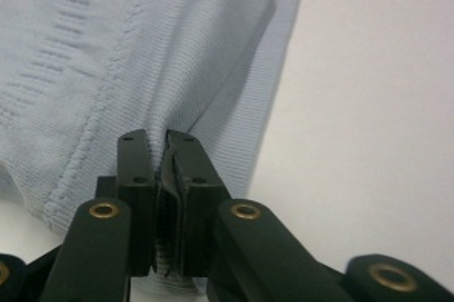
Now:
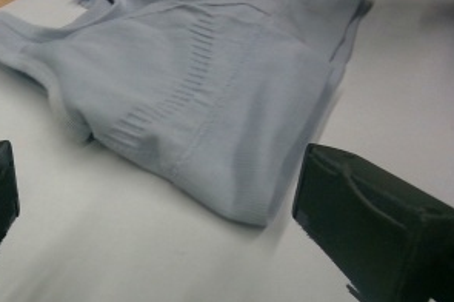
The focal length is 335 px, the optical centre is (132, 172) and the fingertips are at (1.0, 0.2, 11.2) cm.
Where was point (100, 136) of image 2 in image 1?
out of view
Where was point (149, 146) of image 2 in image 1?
out of view
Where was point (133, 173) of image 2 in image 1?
out of view
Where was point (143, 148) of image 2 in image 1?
out of view
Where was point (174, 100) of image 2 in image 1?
[37, 74]
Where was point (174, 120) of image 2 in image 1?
[38, 117]
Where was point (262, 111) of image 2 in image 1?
[182, 77]
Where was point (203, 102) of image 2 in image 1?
[88, 70]
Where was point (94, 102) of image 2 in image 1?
out of view
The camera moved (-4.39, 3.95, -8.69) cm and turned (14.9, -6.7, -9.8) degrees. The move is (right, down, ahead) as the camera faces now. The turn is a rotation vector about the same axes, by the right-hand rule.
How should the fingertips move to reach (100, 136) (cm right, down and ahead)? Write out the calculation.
Same point in image 1: out of view, so can't triangulate
Depth by eye ~ 20.7 cm
Right of the camera = (x - centre x) * depth / focal length = (100 - 132) * 20.7 / 335 = -2.0 cm
Down from the camera = (y - centre y) * depth / focal length = (136 - 172) * 20.7 / 335 = -2.2 cm
From the fingertips = (right, down, depth) - fingertips = (-2.0, -2.2, 20.7) - (1.0, 0.2, 11.2) = (-3.0, -2.4, 9.5) cm
Between the fingers? no
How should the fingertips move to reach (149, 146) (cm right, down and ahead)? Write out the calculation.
Same point in image 1: out of view, so can't triangulate
Depth by eye ~ 19.8 cm
Right of the camera = (x - centre x) * depth / focal length = (149 - 132) * 19.8 / 335 = 1.0 cm
Down from the camera = (y - centre y) * depth / focal length = (146 - 172) * 19.8 / 335 = -1.5 cm
From the fingertips = (right, down, depth) - fingertips = (1.0, -1.5, 19.8) - (1.0, 0.2, 11.2) = (0.0, -1.7, 8.6) cm
Between the fingers? no
